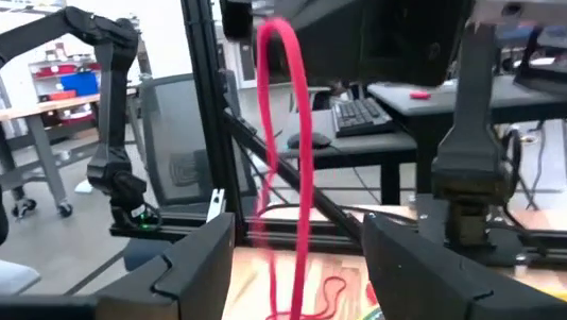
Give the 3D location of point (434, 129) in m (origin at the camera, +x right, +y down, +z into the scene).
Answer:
(0.357, -0.072, 0.834)

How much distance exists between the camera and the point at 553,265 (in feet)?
1.484

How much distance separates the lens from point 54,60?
3.818 m

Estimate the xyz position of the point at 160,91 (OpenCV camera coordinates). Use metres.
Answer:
(-0.557, -0.308, 1.540)

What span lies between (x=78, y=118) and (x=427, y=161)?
147.89 inches

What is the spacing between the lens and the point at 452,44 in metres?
0.136

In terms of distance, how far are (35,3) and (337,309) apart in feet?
15.463

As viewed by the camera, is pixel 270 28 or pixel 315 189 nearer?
pixel 270 28

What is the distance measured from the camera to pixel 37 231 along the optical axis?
2732mm

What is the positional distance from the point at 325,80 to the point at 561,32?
9.6 centimetres

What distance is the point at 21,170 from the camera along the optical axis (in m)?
3.027

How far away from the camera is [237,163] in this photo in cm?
56.0

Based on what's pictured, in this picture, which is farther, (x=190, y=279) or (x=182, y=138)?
(x=182, y=138)

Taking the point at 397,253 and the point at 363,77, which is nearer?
the point at 397,253

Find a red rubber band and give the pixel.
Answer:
(281, 134)

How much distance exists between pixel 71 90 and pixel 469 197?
3.887 m

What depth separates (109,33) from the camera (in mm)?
608

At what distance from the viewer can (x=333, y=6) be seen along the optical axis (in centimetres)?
11.3
